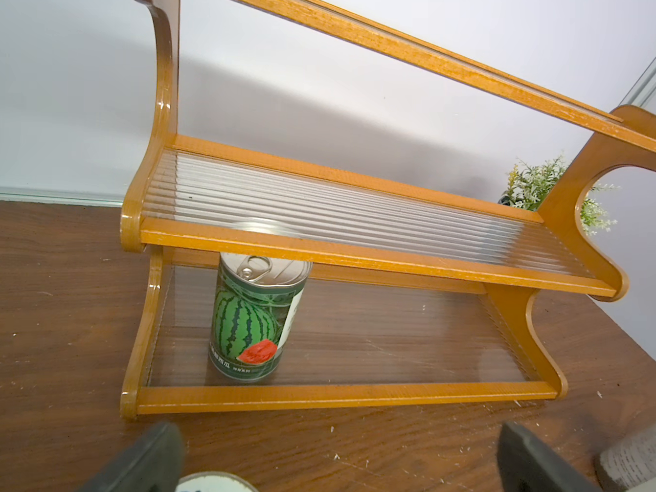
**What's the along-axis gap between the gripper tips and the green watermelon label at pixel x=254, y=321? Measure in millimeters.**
Approx. 146 millimeters.

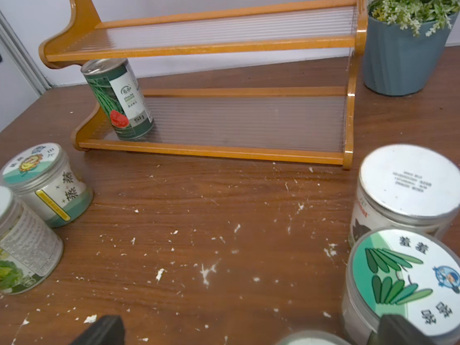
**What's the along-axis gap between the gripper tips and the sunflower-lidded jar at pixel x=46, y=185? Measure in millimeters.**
Approx. 260 millimeters.

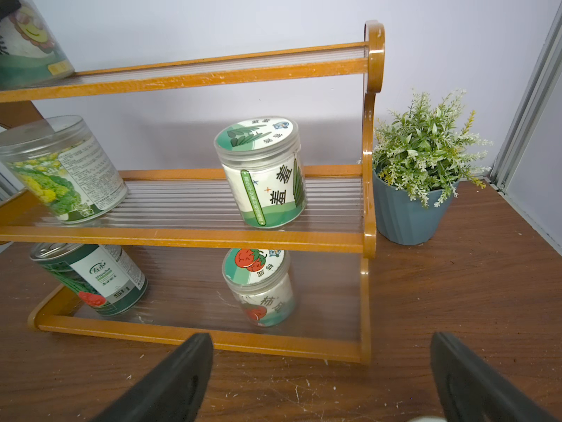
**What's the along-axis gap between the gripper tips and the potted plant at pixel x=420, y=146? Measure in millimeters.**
Approx. 269 millimeters.

